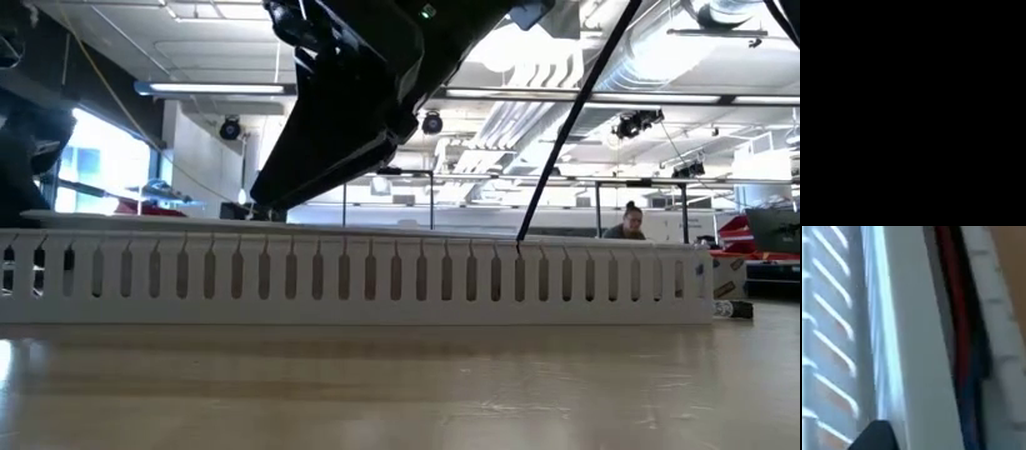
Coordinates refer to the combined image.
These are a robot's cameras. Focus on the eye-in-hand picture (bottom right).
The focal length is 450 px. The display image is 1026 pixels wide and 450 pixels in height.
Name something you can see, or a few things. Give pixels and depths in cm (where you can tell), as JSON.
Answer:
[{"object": "flat white cover strip", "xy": [904, 318], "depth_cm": 10.1}, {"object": "cables", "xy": [945, 242]}]

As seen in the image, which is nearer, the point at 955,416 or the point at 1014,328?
the point at 955,416

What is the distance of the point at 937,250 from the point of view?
0.13m

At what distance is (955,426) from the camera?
0.09 meters

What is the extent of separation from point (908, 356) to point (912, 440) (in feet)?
0.06

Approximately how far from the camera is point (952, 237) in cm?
13.4

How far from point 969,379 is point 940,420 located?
0.083ft

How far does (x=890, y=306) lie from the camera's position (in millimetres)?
103

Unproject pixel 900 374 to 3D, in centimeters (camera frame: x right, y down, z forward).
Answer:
(-0.3, 0.7, 9.3)

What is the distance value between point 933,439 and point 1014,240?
0.10m

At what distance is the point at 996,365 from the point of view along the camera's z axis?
4.25 inches

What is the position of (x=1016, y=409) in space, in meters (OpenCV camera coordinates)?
(0.022, 0.016, 0.101)

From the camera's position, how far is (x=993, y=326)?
0.372 ft

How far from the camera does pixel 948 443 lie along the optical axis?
0.08 meters

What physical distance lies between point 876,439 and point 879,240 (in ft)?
0.17

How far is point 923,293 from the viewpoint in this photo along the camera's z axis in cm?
10.6
